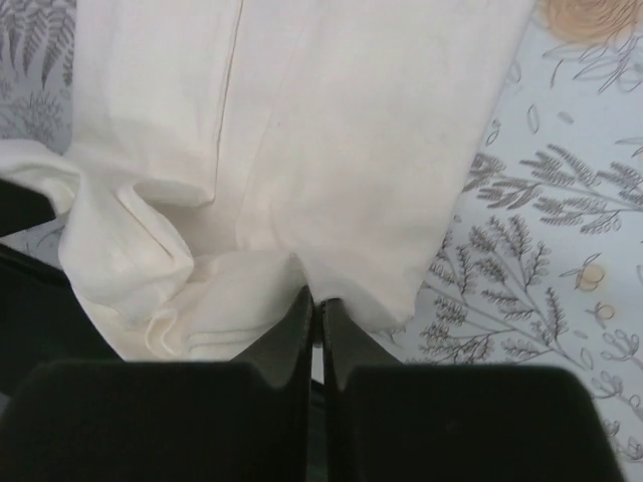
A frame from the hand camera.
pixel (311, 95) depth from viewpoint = 8.5 in
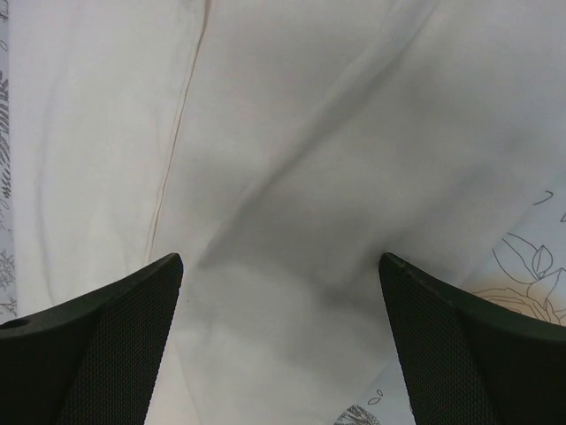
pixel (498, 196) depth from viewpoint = 5.1 in
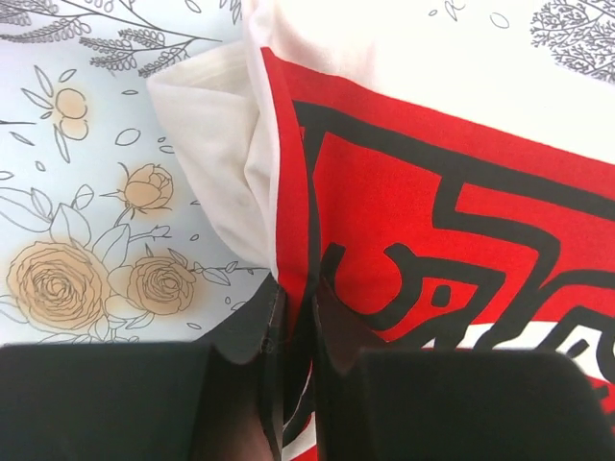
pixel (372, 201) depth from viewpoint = 5.4 in
